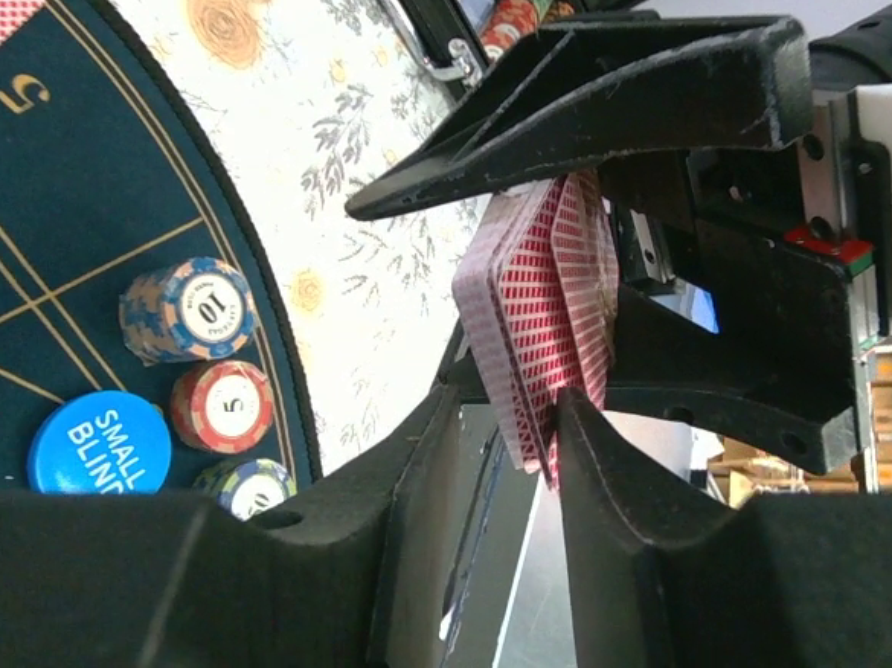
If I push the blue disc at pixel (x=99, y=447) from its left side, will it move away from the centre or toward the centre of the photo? Toward the centre
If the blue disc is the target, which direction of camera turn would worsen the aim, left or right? Right
